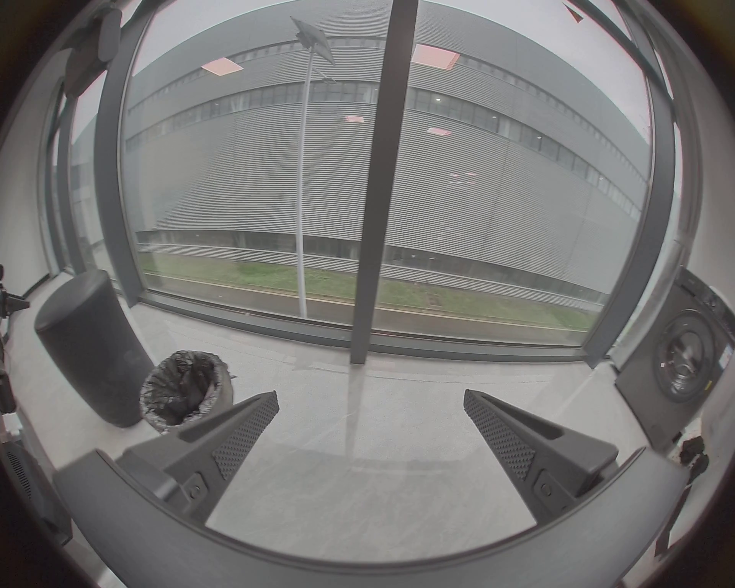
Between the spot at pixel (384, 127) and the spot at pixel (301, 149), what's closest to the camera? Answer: spot at pixel (384, 127)
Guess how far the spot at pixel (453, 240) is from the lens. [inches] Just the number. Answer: 25.6
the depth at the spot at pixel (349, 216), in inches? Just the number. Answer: 25.5
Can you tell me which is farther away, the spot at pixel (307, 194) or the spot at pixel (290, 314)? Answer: spot at pixel (290, 314)
